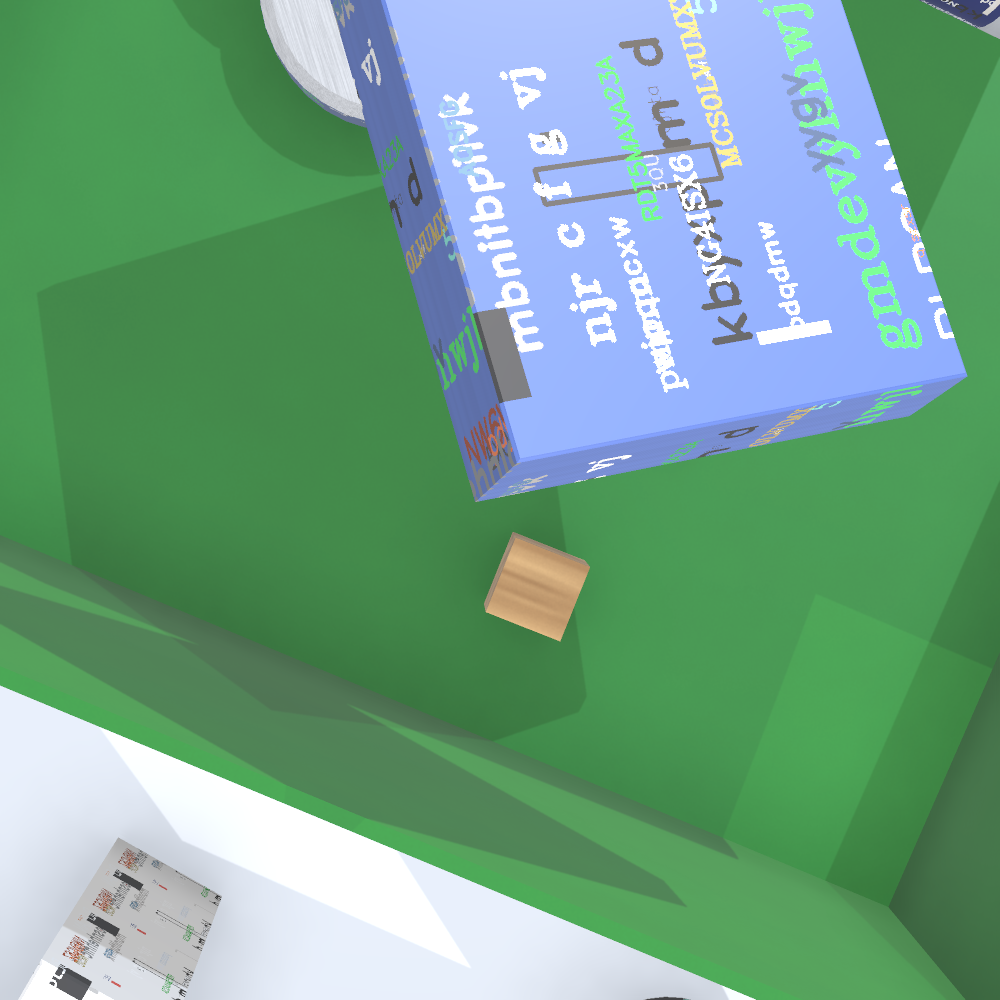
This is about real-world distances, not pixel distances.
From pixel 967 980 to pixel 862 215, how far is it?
235mm

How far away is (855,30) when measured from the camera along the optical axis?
81.1 centimetres

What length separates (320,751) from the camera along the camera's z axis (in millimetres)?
667

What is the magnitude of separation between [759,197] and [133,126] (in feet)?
0.889

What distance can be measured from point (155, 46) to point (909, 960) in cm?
37.3

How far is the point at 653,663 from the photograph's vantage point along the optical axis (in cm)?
82.2

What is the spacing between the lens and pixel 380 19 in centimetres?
59.7

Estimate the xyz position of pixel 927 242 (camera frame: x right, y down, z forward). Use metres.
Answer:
(0.141, -0.085, 0.816)

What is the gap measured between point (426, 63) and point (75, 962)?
261mm

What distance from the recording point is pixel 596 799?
0.791 m

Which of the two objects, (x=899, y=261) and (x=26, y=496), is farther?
(x=26, y=496)

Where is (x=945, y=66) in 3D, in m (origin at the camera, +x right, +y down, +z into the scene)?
(0.146, -0.142, 0.813)

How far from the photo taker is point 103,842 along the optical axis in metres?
0.823

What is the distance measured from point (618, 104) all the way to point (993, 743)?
11.13 inches

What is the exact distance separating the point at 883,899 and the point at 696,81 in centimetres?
32.9

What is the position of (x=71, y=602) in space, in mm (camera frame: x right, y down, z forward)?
(-127, 30, 738)

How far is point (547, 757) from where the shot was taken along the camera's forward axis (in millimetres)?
823

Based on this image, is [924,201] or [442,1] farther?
[924,201]

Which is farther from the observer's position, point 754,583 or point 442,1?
point 754,583

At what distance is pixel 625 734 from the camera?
2.700 ft

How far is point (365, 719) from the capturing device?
0.754 m
